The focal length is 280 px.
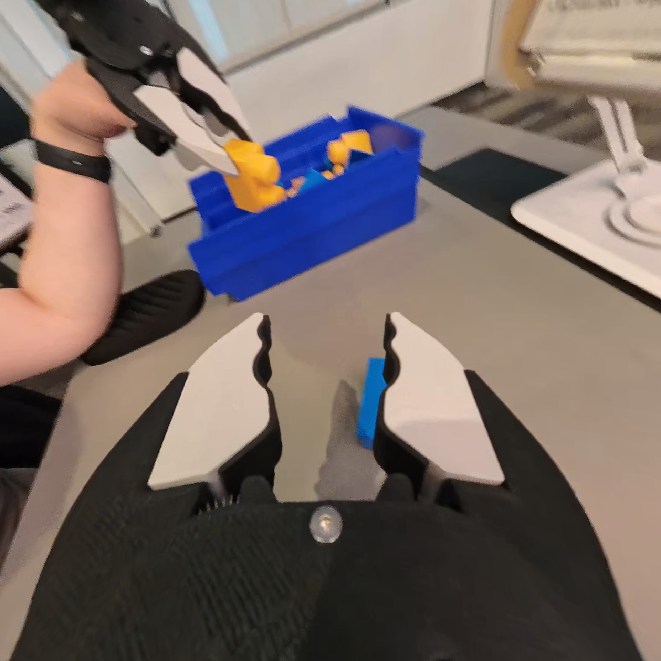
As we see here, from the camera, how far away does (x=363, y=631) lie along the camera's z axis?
39 millimetres

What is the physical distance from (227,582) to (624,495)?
0.749ft

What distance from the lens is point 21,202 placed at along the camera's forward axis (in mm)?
649

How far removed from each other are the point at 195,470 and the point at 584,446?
0.762ft

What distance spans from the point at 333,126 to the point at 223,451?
51.1cm

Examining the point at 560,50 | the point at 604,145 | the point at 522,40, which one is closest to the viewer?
the point at 560,50

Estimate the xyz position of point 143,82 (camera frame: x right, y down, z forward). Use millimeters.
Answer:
(-163, -216, 242)

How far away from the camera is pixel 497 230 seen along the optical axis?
32.5 cm

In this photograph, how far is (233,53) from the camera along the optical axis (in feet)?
6.76

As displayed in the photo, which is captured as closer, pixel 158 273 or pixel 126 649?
pixel 126 649

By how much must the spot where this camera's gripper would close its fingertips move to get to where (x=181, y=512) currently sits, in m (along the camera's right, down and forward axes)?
(-0.028, 0.043, -0.090)

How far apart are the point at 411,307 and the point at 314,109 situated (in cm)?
282.4

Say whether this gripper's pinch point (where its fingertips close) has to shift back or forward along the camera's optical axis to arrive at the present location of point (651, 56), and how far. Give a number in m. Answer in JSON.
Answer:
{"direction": "forward", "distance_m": 0.029}

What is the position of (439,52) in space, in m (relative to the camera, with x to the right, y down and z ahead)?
(0.952, -2.423, 2.414)

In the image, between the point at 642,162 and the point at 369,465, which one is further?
the point at 642,162

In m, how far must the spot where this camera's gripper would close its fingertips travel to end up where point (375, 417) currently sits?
0.09

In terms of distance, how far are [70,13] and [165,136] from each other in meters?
0.09

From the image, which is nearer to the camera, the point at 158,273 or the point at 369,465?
the point at 369,465

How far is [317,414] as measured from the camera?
24.4 centimetres

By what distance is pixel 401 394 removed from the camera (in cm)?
8.3

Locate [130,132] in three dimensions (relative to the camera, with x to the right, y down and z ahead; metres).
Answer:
(-1.510, -1.500, 2.099)

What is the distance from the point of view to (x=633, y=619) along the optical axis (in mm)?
134

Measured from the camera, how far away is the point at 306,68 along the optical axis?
2.20 meters

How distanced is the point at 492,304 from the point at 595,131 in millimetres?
2371

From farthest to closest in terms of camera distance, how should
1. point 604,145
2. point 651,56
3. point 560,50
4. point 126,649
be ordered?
point 604,145, point 560,50, point 651,56, point 126,649

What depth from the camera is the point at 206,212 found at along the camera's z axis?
452 millimetres

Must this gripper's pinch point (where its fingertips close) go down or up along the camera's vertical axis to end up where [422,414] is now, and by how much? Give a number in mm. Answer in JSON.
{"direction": "down", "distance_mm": 30}
